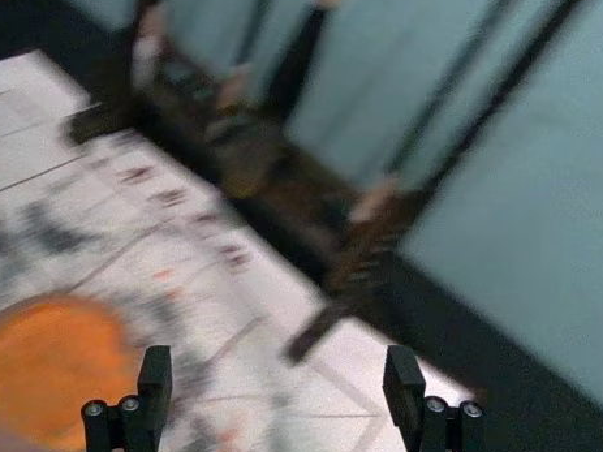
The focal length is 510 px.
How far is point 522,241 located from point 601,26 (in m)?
0.15

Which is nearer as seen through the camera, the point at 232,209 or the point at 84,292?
the point at 84,292

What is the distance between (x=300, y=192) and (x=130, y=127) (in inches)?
7.23

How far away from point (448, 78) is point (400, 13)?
15.3cm

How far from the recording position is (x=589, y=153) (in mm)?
341

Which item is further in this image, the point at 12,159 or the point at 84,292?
the point at 12,159

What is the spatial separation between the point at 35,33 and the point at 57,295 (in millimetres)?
323

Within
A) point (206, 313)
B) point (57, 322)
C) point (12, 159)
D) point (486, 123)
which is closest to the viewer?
point (486, 123)

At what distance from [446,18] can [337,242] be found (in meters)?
0.17

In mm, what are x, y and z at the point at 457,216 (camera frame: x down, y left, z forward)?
(-8, -118, 404)

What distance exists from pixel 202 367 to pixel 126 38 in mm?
241

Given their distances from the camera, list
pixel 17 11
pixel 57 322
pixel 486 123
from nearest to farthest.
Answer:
pixel 486 123
pixel 57 322
pixel 17 11

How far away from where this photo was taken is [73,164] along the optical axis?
381 millimetres

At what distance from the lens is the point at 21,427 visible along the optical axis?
0.779ft

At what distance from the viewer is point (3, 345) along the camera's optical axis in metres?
0.26

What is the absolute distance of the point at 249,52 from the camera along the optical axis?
31.4cm

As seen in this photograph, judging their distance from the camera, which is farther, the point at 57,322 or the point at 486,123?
the point at 57,322

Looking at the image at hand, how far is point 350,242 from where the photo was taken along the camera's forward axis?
1.068 ft

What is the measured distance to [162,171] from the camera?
0.41 meters

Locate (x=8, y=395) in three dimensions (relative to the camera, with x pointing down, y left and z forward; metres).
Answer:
(0.084, 0.145, 0.245)

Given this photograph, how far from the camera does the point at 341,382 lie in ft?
1.10

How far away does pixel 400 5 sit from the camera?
370mm

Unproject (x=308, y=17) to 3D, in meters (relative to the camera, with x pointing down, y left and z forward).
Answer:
(-0.110, -0.003, 0.266)
